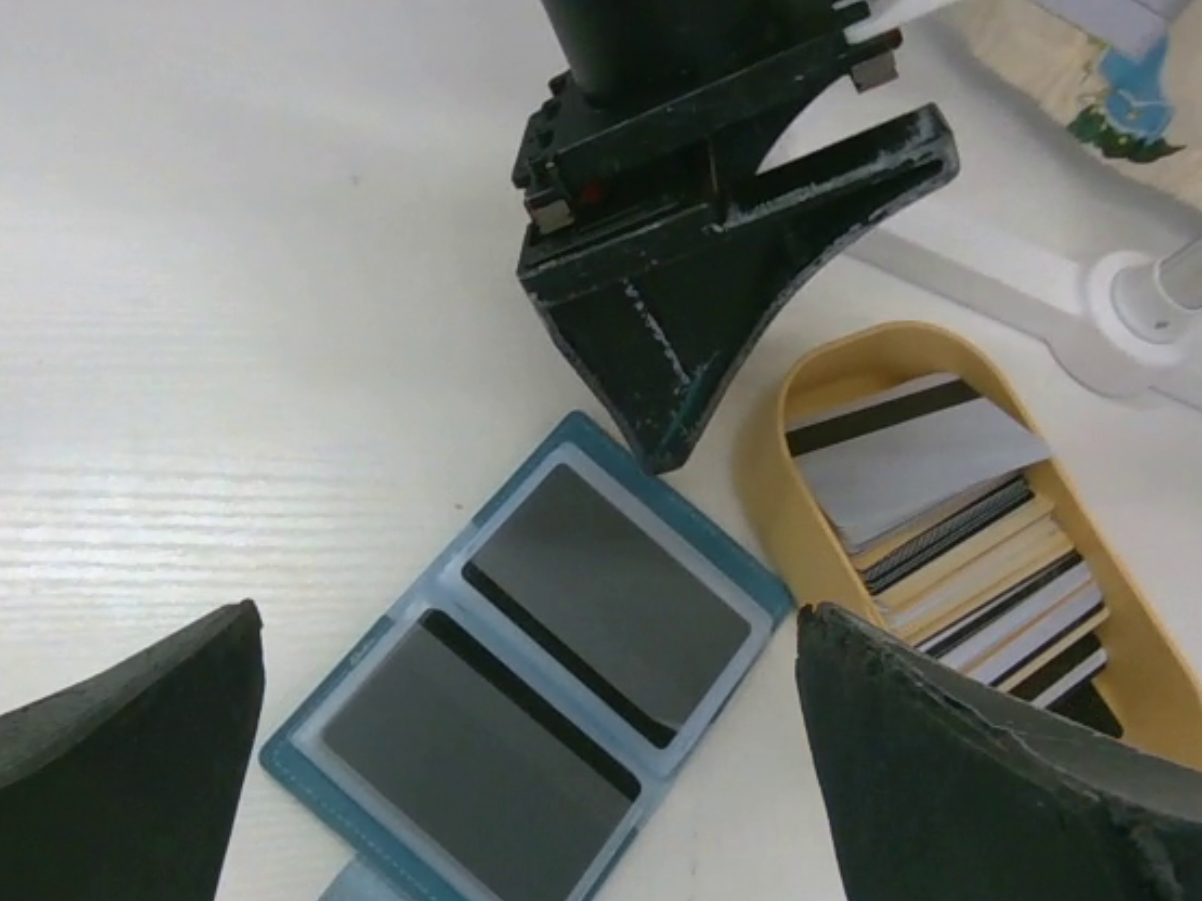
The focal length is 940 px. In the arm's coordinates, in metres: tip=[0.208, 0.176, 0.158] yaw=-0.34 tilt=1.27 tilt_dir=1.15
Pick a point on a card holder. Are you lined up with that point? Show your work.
Card holder: pixel (486, 743)
Where the gripper would land, going straight down: (411, 741)
Offset right in the image ≈ 0.022 m
Offset up in the image ≈ -0.001 m
Image right, in the arm's axes = (cos(yaw), sin(yaw)) = (cos(-0.34), sin(-0.34)) = (0.943, -0.333)
Image up, in the arm's axes = (-sin(yaw), cos(yaw)) = (0.333, 0.943)
Move = offset right × image right + offset up × image up = 0.022 × (0.943, -0.333) + (-0.001) × (0.333, 0.943) = (0.020, -0.008) m
Target = tip + move = (0.208, 0.176) + (0.020, -0.008) = (0.228, 0.168) m
Length of the move = √(0.020² + (-0.008)²) = 0.022 m
Lined up (within 0.02 m)? 0.022 ≥ 0.02, so no
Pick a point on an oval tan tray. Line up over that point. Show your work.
Oval tan tray: pixel (889, 354)
Where the gripper would land, going straight down: (411, 741)
Offset right in the image ≈ 0.163 m
Offset up in the image ≈ 0.141 m
Image right, in the arm's axes = (cos(yaw), sin(yaw)) = (cos(-0.34), sin(-0.34)) = (0.943, -0.333)
Image up, in the arm's axes = (-sin(yaw), cos(yaw)) = (0.333, 0.943)
Move = offset right × image right + offset up × image up = 0.163 × (0.943, -0.333) + 0.141 × (0.333, 0.943) = (0.201, 0.079) m
Target = tip + move = (0.208, 0.176) + (0.201, 0.079) = (0.409, 0.255) m
Length of the move = √(0.201² + 0.079²) = 0.216 m
Lined up already (within 0.02 m)? 0.216 ≥ 0.02, so no
